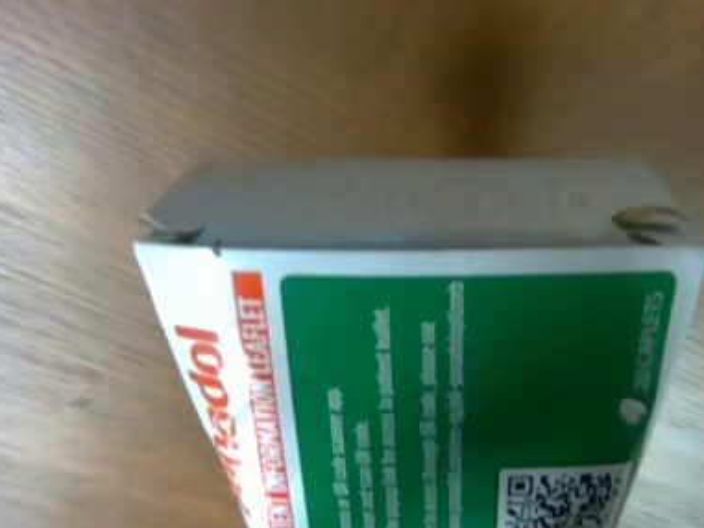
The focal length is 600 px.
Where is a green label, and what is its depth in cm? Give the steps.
Location: (477, 379)
Endpoints: (296, 426), (647, 422)
Size in the image = sqrt((647 - 296)**2 + (426 - 422)**2) = 351 px
True size ~ 3.4 cm
Distance from the camera = focal length * true size / size in the image = 600 * 3.4 / 351 = 5.8 cm
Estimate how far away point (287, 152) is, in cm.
9.9
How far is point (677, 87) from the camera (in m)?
0.09
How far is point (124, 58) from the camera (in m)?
0.09
